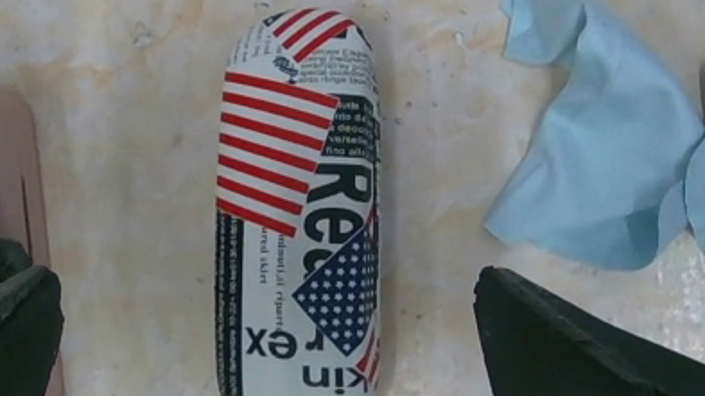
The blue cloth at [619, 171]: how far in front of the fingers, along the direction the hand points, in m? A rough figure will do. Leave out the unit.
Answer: 0.08
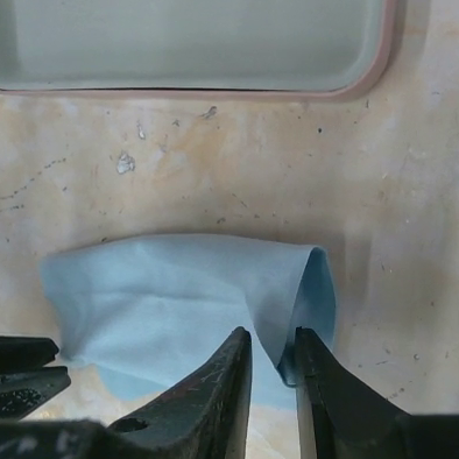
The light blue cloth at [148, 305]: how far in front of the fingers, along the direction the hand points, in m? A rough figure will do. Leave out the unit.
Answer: 0.03
